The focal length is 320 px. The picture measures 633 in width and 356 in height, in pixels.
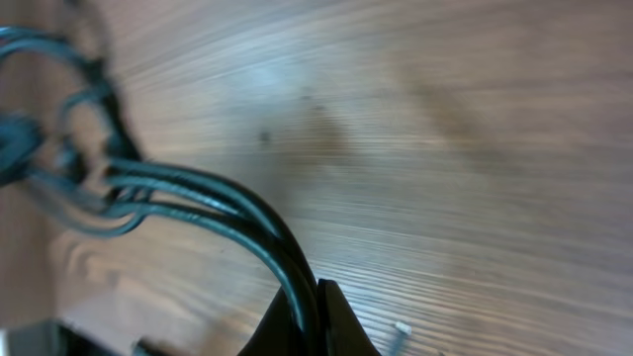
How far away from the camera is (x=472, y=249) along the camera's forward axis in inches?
11.27

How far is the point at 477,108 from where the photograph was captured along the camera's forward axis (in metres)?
0.274

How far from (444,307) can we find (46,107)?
0.888 metres

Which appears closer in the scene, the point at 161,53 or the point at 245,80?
the point at 245,80

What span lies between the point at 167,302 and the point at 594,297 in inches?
22.33

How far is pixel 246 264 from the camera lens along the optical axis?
1.433ft

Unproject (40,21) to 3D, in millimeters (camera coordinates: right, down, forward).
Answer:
(-601, -343, 699)

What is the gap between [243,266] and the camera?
1.442 feet

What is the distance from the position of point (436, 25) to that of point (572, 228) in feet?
0.662

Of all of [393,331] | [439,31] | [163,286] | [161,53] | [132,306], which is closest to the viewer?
[439,31]

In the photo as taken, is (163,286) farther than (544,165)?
Yes

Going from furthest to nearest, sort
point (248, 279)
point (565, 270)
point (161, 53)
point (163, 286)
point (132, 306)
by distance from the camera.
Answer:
point (132, 306)
point (163, 286)
point (161, 53)
point (248, 279)
point (565, 270)

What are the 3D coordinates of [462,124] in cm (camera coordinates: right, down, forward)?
(13.1, -4.7, 28.1)

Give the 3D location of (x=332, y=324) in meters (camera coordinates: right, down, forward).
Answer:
(0.004, 0.030, 0.065)

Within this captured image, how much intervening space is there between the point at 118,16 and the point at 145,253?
0.412m

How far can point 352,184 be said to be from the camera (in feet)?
1.122

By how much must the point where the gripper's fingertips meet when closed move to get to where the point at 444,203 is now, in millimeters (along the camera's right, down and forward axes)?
(121, -11, 200)

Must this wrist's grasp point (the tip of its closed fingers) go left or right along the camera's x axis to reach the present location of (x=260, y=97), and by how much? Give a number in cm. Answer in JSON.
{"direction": "left", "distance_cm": 6.5}

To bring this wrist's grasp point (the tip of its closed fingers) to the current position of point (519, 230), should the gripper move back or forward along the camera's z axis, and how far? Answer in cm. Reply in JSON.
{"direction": "forward", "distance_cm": 17.1}

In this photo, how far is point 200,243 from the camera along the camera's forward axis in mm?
484

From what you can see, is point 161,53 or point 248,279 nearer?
point 248,279

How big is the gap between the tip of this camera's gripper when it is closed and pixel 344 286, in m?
0.281

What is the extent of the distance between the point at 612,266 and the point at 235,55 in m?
0.429

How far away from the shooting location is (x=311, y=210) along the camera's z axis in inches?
14.67

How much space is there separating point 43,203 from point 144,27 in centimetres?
57.7

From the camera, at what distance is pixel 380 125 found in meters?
0.320

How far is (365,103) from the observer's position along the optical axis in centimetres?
32.6
